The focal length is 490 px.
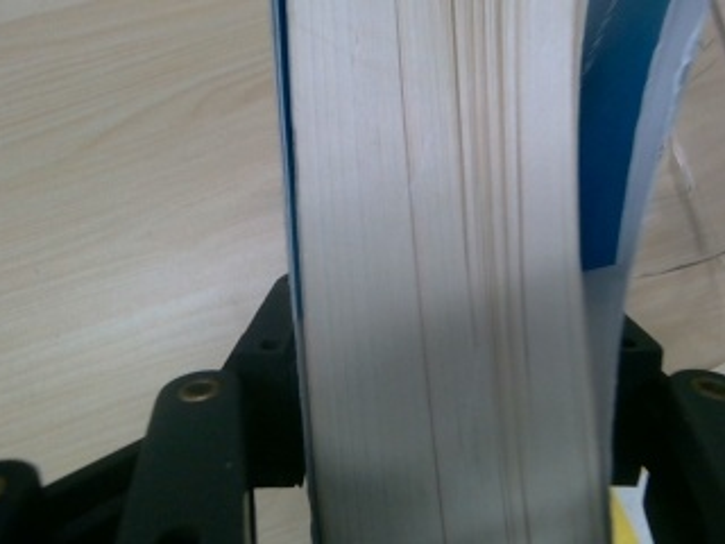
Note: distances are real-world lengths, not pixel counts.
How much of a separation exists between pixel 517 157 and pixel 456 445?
0.128 ft

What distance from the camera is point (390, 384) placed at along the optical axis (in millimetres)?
66

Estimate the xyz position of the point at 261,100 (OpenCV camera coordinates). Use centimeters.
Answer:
(-6.3, -10.8, 31.2)

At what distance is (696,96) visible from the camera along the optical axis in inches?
12.83

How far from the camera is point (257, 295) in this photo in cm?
29.9

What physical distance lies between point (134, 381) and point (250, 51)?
21.6cm

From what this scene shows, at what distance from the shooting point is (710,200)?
1.042 ft

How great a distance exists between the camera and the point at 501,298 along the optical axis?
0.06 metres

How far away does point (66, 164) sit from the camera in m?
0.30

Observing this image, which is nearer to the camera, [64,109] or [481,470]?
[481,470]

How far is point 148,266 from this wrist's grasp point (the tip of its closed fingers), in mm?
233

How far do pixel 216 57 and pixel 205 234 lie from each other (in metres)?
0.11

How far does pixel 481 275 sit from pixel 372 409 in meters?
0.02

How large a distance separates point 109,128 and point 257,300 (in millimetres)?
140

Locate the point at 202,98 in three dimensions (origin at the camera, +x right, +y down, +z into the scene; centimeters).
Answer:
(-10.0, -10.9, 31.1)

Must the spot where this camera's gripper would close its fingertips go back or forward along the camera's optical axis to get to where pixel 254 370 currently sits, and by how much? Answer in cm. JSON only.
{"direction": "back", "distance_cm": 3.8}

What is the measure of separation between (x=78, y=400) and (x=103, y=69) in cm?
20.2

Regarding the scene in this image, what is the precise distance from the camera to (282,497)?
0.28 m

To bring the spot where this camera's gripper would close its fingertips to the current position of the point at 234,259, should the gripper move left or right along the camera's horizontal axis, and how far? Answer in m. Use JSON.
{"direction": "left", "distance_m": 0.091}

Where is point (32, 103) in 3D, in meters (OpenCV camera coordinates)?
(-0.201, -0.103, 0.306)

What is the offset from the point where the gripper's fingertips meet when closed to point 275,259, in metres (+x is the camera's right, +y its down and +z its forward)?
(-0.067, -0.015, 0.189)

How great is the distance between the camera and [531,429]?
0.213 ft

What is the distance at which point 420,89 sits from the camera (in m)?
0.06

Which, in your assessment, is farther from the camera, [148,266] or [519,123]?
[148,266]

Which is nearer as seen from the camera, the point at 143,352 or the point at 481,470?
the point at 481,470
